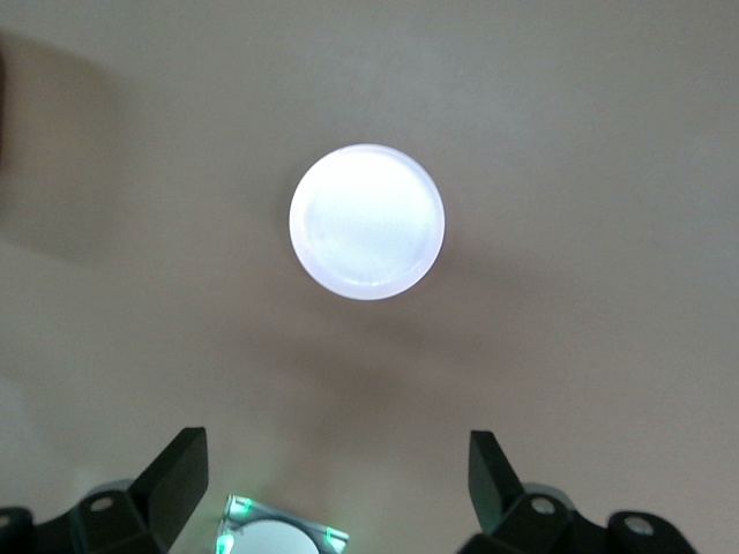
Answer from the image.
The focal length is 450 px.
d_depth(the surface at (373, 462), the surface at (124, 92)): 114 mm
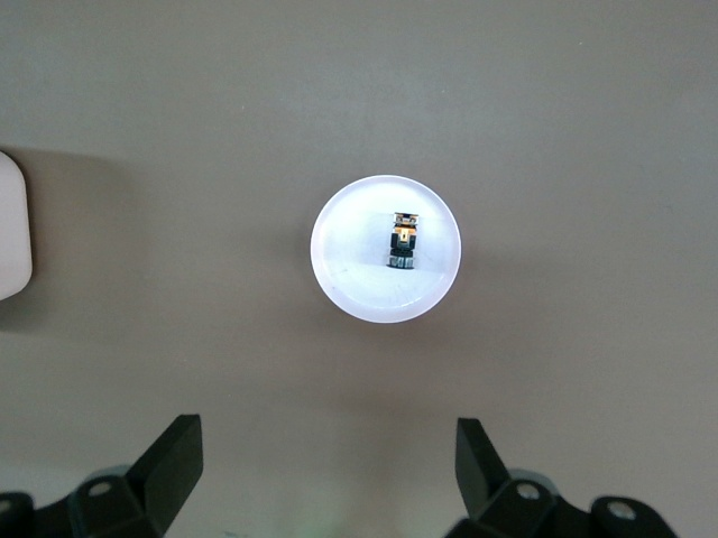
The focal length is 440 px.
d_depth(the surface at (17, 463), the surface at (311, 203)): 119 mm
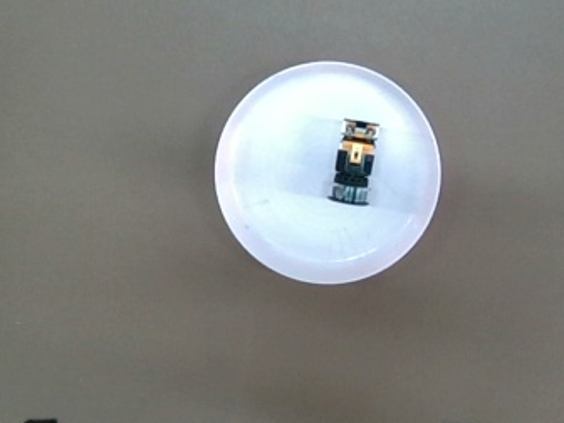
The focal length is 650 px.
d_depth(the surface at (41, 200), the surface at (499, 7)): 77 mm
